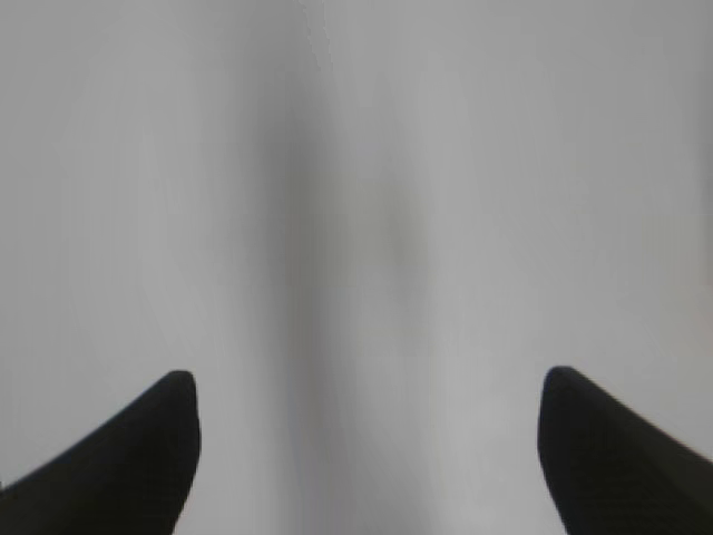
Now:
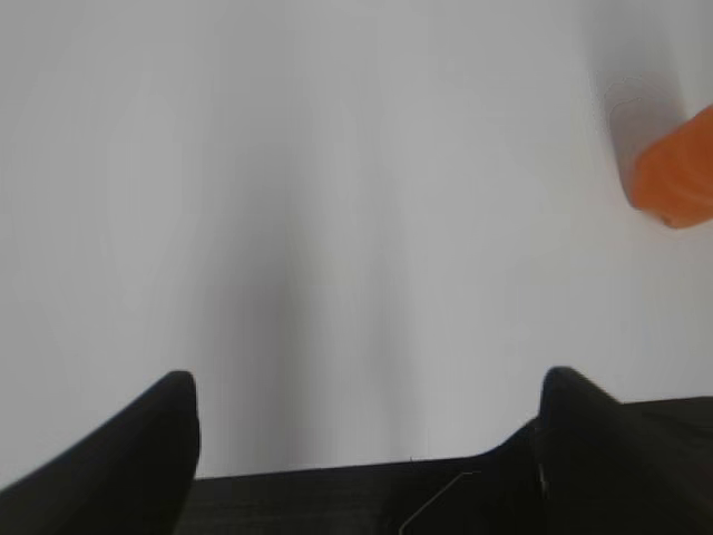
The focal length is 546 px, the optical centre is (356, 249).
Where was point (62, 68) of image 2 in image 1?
[141, 234]
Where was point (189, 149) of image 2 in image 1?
[279, 319]
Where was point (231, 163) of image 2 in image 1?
[321, 332]
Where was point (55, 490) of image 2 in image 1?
on the gripper
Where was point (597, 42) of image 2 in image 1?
[705, 178]
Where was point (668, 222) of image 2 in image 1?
out of view
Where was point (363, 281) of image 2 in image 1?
[462, 454]
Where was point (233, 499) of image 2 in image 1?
out of view
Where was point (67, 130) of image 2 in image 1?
[156, 304]
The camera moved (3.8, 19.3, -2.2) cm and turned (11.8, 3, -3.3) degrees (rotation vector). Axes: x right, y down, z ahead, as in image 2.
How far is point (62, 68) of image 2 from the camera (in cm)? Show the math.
Match in image 1: (141, 234)
Lens distortion: small
Without the rotation = (141, 234) rotated by (-11.8, -3, 3.3) degrees = (102, 335)
Shift in y = 335 − 68 = 267 px
Pixels from centre = 335 − 249 = 86 px
Depth = (focal length × move down − pixels from centre × move ahead) / shift = (546 × 19.3 − 86 × (-2.2)) / 267 = (10537.8 − (-189.2)) / 267 = 10727 / 267 = 40.2 cm
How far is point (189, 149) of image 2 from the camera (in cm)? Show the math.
Match in image 1: (279, 319)
Lens distortion: small
Without the rotation = (279, 319) rotated by (-11.8, -3, 3.3) degrees = (237, 434)
Shift in y = 434 − 149 = 285 px
Pixels from centre = 434 − 249 = 185 px
Depth = (focal length × move down − pixels from centre × move ahead) / shift = (546 × 19.3 − 185 × (-2.2)) / 285 = (10537.8 − (-407)) / 285 = 10944.8 / 285 = 38.4 cm
